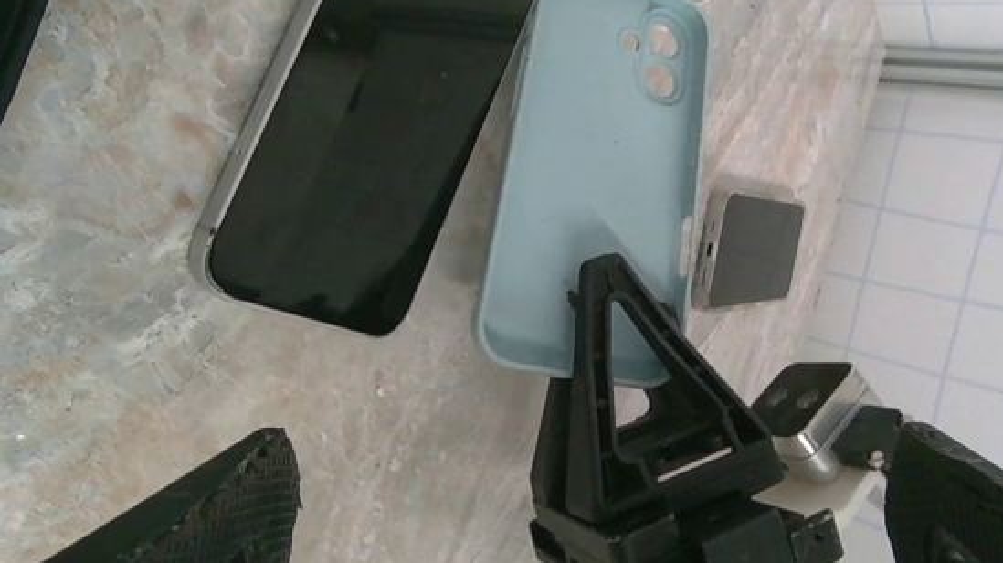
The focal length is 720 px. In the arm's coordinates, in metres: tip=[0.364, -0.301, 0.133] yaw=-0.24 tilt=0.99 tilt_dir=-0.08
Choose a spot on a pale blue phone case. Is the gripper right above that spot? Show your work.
Pale blue phone case: pixel (594, 143)
Where the gripper would land: (131, 267)
Offset right in the picture ≈ 0.145 m
Offset up in the picture ≈ 0.002 m
Picture right, in the arm's axes = (cos(yaw), sin(yaw)) = (cos(-0.24), sin(-0.24)) = (0.971, -0.238)
Picture up, in the arm's axes = (-sin(yaw), cos(yaw)) = (0.238, 0.971)
Move = offset right × picture right + offset up × picture up = 0.145 × (0.971, -0.238) + 0.002 × (0.238, 0.971) = (0.141, -0.033) m
Goal = tip + move = (0.364, -0.301) + (0.141, -0.033) = (0.505, -0.334) m
Length of the move = √(0.141² + (-0.033)²) = 0.145 m
Lined up (within 0.02 m)? 0.145 ≥ 0.02, so no
